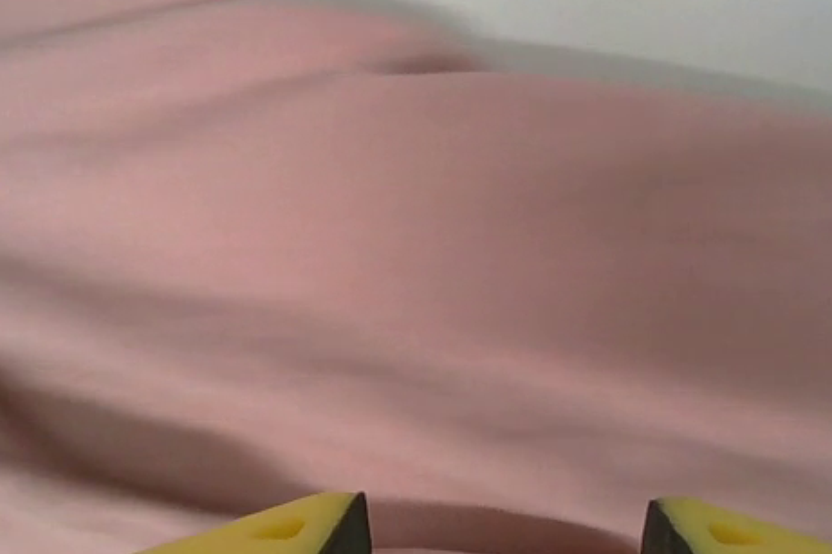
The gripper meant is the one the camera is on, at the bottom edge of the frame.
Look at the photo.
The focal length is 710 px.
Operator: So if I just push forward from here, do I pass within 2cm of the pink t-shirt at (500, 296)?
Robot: yes
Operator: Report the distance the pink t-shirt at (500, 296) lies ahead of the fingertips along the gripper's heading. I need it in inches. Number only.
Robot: 3.2
